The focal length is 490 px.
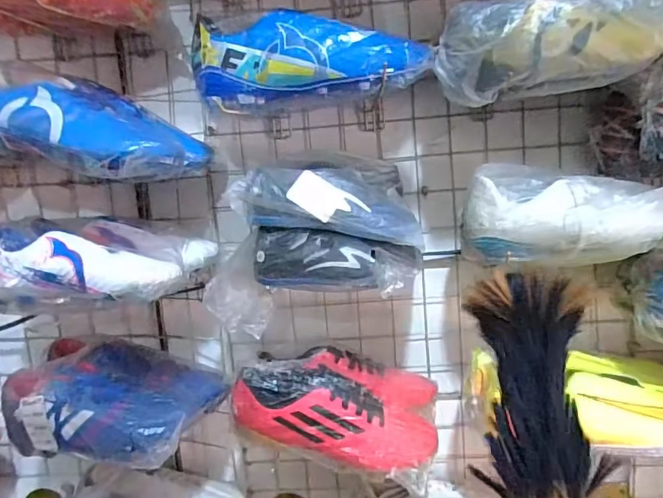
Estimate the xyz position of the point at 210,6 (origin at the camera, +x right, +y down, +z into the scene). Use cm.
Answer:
(-16.7, -33.5, 67.7)

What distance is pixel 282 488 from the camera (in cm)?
78.3

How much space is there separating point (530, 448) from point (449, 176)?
0.442 meters

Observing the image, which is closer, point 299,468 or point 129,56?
point 129,56

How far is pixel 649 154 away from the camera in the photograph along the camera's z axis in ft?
1.751

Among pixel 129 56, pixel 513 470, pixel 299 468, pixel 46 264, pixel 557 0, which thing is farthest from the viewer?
pixel 299 468

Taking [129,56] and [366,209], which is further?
[129,56]

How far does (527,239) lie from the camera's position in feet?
1.729

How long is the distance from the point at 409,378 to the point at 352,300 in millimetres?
140

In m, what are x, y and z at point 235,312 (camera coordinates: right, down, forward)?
(-0.120, 0.079, 0.612)

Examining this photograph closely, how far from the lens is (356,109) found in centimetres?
68.5

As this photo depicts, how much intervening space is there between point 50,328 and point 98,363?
0.207m

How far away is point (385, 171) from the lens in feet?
1.999

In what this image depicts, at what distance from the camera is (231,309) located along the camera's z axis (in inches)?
24.04

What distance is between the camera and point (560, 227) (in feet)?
1.706

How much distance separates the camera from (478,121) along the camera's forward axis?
2.214 ft

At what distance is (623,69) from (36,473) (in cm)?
101.7

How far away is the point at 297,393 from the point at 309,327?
0.170 metres

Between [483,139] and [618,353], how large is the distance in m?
0.378

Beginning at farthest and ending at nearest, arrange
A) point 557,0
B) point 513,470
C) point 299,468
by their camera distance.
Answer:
1. point 299,468
2. point 557,0
3. point 513,470

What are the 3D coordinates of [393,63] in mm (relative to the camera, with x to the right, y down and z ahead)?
(63, -188, 494)

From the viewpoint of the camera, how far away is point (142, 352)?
0.679 meters

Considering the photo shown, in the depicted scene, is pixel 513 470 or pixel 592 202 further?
pixel 592 202
